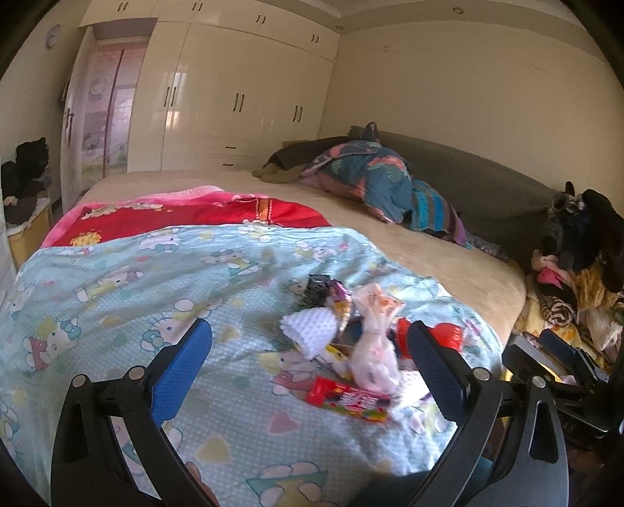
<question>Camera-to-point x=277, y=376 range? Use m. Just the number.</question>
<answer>0.26</answer>
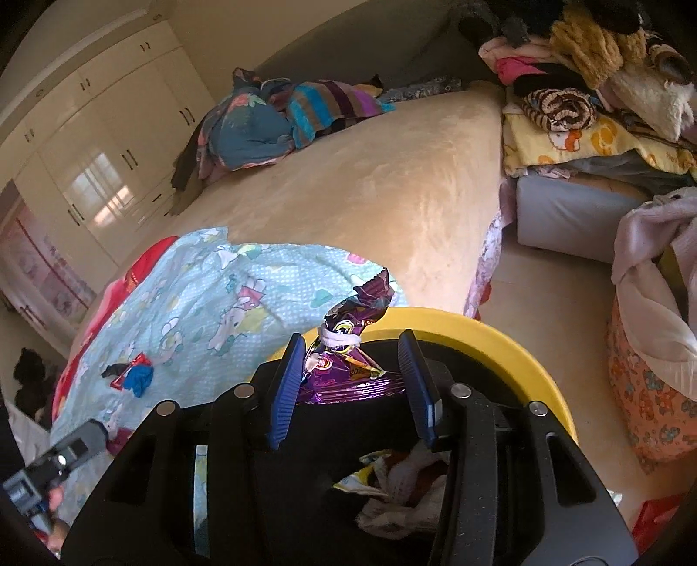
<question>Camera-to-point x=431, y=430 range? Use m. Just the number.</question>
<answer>0.07</answer>
